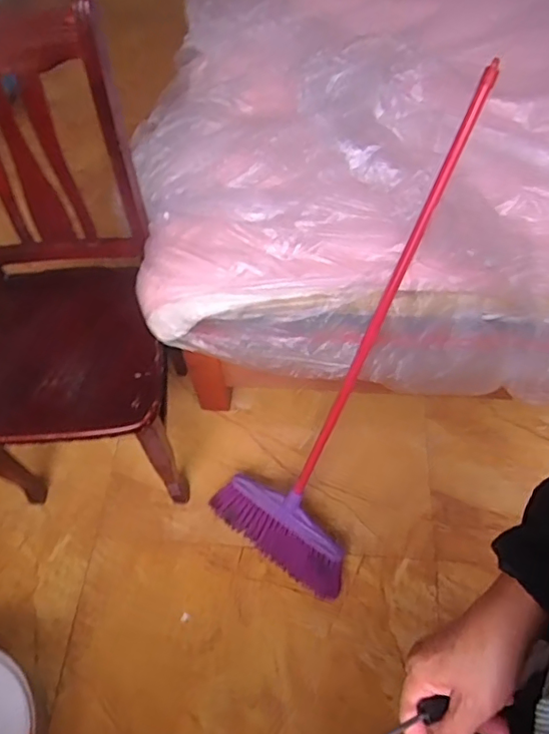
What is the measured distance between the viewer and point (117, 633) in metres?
1.163

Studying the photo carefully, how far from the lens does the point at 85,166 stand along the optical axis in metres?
1.886

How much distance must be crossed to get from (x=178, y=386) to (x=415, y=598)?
73.0 cm

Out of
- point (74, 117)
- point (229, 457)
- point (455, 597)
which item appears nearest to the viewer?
point (455, 597)

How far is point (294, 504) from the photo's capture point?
3.821ft

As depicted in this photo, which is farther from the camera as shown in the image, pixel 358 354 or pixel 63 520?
pixel 63 520

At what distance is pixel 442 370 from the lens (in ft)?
3.373

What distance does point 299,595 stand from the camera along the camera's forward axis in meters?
1.198

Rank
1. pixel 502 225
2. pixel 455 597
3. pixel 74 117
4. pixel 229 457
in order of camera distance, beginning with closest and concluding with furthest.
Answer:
1. pixel 502 225
2. pixel 455 597
3. pixel 229 457
4. pixel 74 117

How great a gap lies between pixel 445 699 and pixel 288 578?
83.7 centimetres

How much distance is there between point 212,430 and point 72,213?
0.598 metres

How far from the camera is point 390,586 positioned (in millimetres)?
1216

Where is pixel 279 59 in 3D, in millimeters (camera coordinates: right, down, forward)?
(10, -705, 1293)

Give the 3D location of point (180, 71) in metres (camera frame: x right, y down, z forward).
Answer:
(-0.233, -0.735, 1.404)

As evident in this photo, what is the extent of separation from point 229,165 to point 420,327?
462mm

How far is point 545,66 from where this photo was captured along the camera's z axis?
1.109 m

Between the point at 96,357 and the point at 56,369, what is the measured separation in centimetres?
8.3

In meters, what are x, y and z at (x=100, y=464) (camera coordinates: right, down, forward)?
(-0.419, 0.235, 1.357)

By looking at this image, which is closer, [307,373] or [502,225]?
[502,225]

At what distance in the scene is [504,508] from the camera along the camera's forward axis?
128.4cm

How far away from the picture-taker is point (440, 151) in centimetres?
100.8

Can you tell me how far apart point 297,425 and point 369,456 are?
19.8 centimetres

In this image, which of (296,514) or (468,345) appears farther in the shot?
(296,514)
